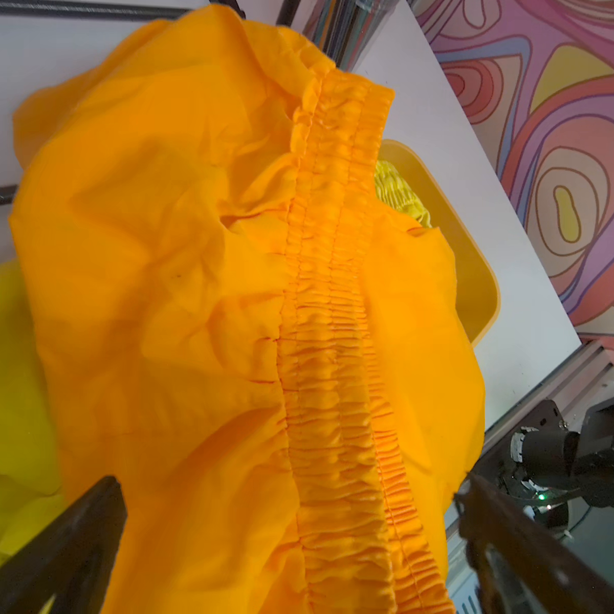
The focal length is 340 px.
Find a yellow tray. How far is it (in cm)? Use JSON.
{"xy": [478, 290], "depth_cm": 44.1}
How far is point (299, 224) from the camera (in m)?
0.178
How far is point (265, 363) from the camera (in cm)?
14.8
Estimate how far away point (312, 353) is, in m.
0.154
